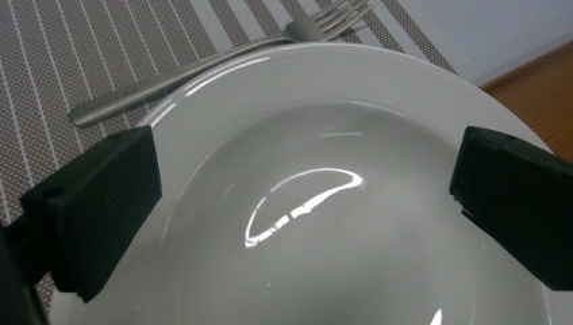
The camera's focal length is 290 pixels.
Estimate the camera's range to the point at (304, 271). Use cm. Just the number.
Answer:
13.3
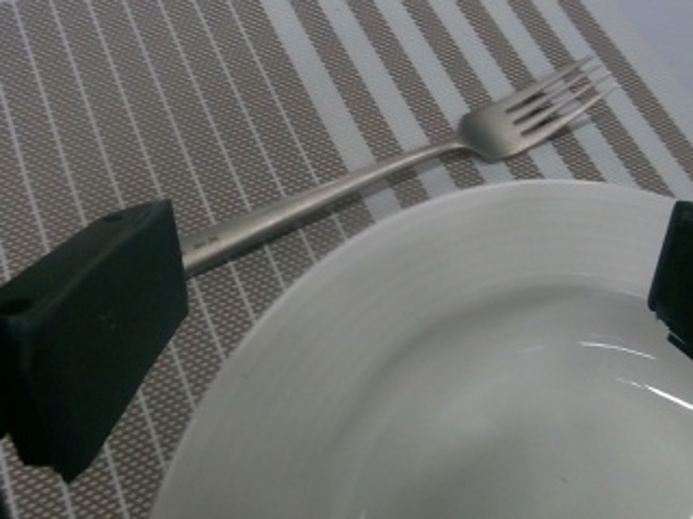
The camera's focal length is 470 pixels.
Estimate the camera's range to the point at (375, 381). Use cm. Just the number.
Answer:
12.0
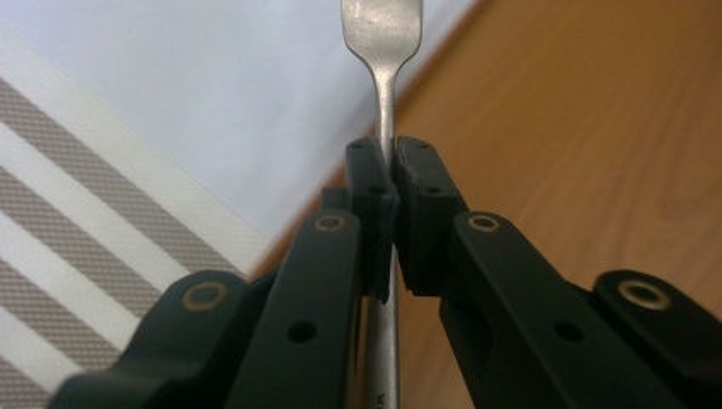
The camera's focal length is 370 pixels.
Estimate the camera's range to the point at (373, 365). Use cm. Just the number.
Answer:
9.0
